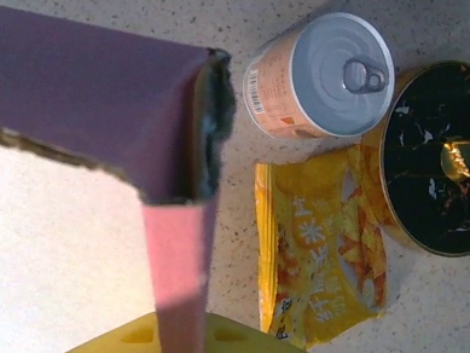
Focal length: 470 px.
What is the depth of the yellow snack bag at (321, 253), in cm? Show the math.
Physical size ≈ 12.6 cm
Endpoints: (317, 156), (325, 341)
Size in pixels = √((325 - 317)² + (341 - 156)²) = 185 px
Distance from the camera = focal length · physical size / size in pixels = 470 · 12.6 / 185 = 32.0 cm
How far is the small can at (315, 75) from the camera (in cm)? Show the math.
Physical size ≈ 9.5 cm
Endpoints: (243, 79), (393, 71)
Size in pixels = √((393 - 243)² + (79 - 71)²) = 150 px
Distance from the camera = focal length · physical size / size in pixels = 470 · 9.5 / 150 = 29.8 cm
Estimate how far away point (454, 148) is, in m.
0.365
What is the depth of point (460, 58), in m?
0.399
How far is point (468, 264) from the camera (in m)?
0.401
